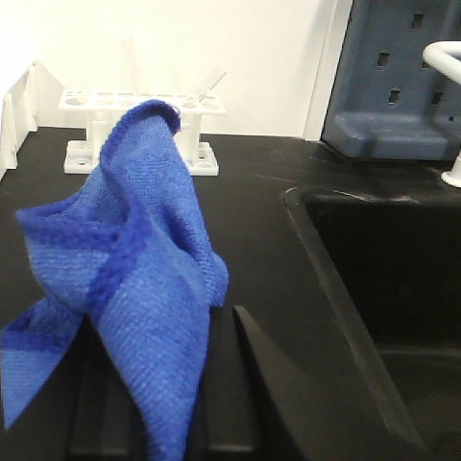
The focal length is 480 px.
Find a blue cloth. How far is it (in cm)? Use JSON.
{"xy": [121, 254], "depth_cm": 10.1}
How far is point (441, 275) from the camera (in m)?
0.72
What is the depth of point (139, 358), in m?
0.09
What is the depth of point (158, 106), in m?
0.15
